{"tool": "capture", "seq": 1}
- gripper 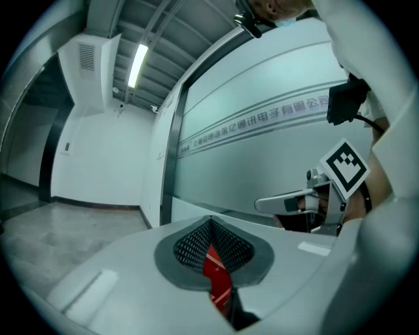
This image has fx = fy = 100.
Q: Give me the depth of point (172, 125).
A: approximately 1141 mm
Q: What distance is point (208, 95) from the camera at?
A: approximately 874 mm
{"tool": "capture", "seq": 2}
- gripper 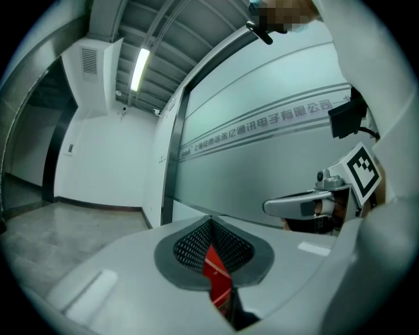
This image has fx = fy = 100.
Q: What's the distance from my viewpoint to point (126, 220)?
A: approximately 1524 mm
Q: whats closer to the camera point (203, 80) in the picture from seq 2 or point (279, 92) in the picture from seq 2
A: point (279, 92) in the picture from seq 2
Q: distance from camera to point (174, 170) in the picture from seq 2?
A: approximately 1097 mm
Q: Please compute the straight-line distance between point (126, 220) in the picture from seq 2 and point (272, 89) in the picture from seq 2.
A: approximately 2807 mm
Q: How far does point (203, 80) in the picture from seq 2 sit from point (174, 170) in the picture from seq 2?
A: approximately 1284 mm
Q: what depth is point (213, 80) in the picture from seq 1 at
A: approximately 853 mm
